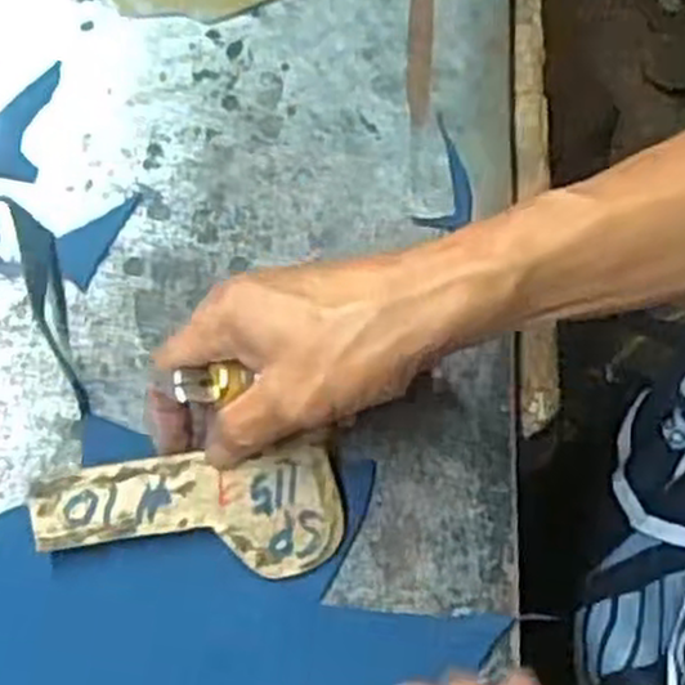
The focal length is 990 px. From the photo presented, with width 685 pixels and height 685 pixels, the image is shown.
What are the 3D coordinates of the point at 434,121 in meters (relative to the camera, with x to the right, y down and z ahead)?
(0.047, -0.115, 0.524)

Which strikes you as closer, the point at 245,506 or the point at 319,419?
the point at 319,419

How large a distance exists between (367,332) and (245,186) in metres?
0.173

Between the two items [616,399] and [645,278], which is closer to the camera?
[645,278]

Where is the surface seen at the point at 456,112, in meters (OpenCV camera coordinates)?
(0.059, -0.120, 0.528)

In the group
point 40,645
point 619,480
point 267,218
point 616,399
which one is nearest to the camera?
point 40,645

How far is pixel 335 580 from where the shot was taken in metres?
0.431

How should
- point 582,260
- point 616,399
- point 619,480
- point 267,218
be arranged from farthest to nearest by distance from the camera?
point 616,399, point 619,480, point 267,218, point 582,260

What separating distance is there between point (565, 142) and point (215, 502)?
54.27 inches

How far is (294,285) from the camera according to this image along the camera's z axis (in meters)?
0.379

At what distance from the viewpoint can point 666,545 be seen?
0.478 m

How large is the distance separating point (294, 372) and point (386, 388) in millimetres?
35

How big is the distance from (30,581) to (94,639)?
0.122 feet

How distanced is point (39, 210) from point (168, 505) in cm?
17.1

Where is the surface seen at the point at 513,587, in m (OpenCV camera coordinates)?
(0.073, 0.105, 0.434)

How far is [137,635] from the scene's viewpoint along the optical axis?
409mm

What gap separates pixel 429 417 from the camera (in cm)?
46.2

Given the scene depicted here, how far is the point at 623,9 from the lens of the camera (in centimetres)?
172.3

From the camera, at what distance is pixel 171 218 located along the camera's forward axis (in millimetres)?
494

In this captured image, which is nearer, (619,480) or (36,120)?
(36,120)

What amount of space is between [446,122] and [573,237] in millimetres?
185

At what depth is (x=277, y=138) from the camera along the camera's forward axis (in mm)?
517

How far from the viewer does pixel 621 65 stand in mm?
1709
